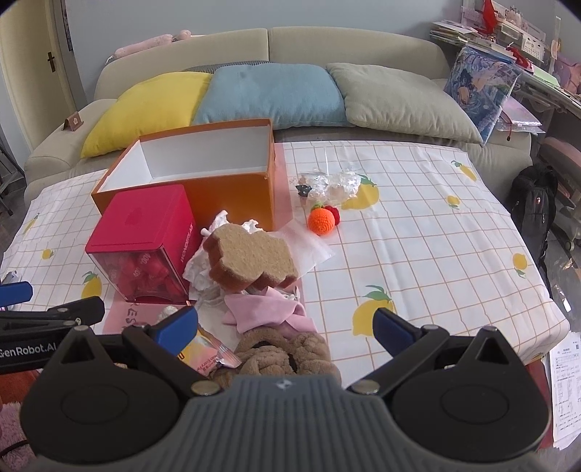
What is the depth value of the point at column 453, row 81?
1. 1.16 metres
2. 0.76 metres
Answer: 2
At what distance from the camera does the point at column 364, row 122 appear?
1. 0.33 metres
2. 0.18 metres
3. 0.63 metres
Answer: 3
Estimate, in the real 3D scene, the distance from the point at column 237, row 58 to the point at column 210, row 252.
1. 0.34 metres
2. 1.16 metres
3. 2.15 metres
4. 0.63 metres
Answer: 2
